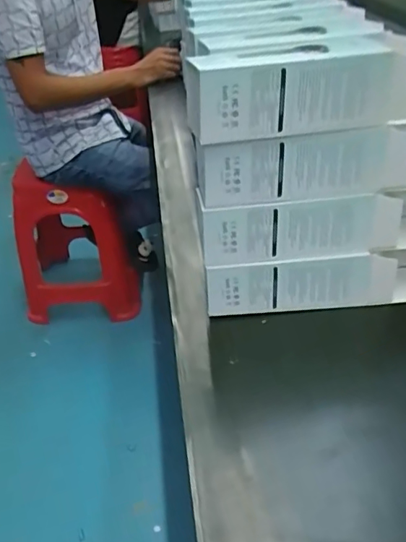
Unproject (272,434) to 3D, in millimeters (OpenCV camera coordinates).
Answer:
(58, 136, 415)

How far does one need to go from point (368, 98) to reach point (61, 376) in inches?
55.15

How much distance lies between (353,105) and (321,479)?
12.06 inches

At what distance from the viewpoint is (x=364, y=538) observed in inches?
13.12

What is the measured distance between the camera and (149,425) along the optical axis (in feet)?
5.158

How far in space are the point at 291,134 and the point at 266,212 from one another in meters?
0.072

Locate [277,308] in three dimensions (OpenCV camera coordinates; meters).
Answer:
(0.077, 0.039, 0.530)

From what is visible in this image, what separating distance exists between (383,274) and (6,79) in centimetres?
112.3

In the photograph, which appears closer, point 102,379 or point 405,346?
point 405,346

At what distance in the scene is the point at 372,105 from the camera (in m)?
0.454

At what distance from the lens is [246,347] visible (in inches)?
19.72

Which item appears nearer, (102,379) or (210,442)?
(210,442)

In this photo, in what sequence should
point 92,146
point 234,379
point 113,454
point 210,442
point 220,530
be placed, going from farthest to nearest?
point 113,454 → point 92,146 → point 234,379 → point 210,442 → point 220,530

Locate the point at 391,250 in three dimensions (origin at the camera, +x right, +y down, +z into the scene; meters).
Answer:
(0.187, -0.019, 0.521)

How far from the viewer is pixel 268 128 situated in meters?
0.441

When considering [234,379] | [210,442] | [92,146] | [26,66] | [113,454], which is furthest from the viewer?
[113,454]

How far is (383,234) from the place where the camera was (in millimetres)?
510

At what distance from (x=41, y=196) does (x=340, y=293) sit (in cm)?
114.2

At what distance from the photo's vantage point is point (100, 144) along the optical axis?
1.386 meters

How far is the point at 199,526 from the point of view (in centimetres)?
34.9

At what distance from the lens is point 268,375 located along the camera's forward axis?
47.2cm

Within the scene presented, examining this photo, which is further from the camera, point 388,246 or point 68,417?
point 68,417

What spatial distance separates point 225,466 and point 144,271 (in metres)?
1.329
